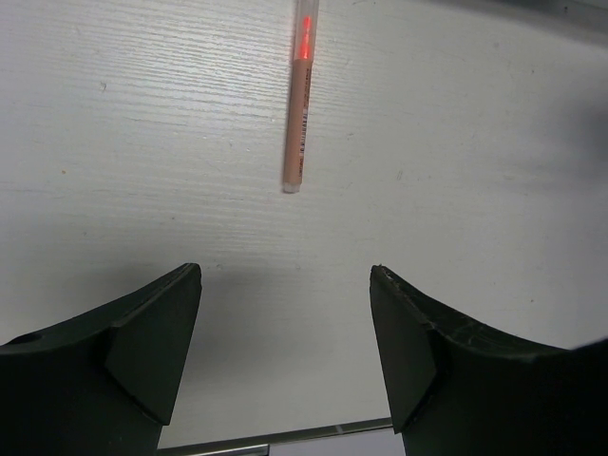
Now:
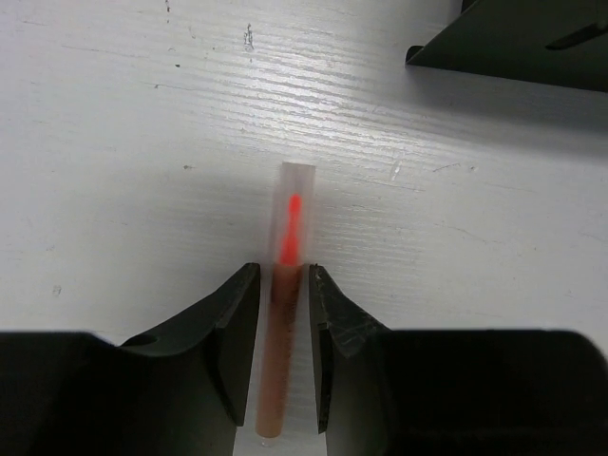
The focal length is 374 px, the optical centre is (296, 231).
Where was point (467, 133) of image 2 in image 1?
out of view
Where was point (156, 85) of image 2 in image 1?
out of view
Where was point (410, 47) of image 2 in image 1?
out of view
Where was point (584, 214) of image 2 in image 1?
[435, 34]
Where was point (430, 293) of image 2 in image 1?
[357, 84]
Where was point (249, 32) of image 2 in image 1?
out of view
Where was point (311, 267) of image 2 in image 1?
on the gripper
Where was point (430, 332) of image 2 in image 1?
on the gripper
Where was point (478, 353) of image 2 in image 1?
on the gripper
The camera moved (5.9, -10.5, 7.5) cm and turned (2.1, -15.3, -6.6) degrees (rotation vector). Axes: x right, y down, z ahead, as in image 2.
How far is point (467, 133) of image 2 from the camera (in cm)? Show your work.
In image 1: out of view, so can't triangulate
Depth by eye ≈ 14.3 cm
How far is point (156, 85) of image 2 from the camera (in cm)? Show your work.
In image 1: out of view, so can't triangulate
Depth by eye ≈ 13.8 cm
